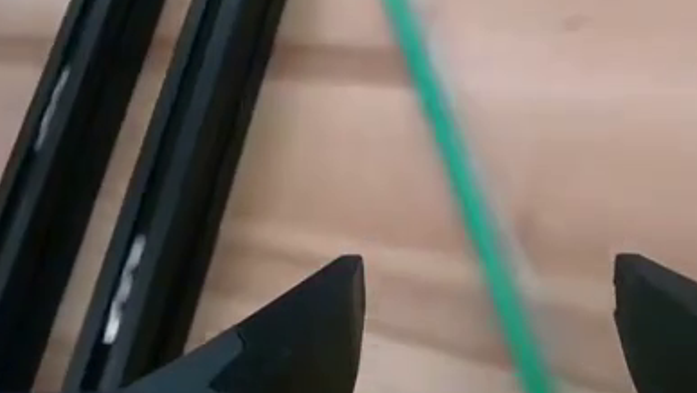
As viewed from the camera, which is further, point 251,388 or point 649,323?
point 649,323

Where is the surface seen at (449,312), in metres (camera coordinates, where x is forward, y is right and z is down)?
(0.173, 0.030, 0.035)

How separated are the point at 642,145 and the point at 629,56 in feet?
0.095

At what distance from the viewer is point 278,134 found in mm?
222

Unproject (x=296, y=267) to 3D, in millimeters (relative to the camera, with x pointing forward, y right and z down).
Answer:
(204, -17, 24)

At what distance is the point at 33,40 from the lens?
0.312 meters

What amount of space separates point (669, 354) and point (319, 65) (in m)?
0.170

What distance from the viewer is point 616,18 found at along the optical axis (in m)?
0.171

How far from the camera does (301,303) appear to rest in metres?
0.084

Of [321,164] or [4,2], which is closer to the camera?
[321,164]

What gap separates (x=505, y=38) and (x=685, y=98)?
0.198 ft

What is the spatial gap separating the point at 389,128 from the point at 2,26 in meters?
0.238

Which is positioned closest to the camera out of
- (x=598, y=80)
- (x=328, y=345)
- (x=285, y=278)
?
(x=328, y=345)

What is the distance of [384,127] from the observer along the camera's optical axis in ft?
0.662

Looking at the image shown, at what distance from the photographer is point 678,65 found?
6.23 inches

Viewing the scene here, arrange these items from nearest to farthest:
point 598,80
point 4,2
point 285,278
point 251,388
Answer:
point 251,388, point 598,80, point 285,278, point 4,2

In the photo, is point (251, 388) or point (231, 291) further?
point (231, 291)

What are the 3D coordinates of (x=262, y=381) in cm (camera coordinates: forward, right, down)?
(6.4, -0.9, 2.0)

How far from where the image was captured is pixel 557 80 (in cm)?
17.5

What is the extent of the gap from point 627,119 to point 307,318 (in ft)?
0.413

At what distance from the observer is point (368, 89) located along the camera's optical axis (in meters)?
0.209

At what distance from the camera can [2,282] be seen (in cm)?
25.0

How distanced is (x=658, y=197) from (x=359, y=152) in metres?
0.098
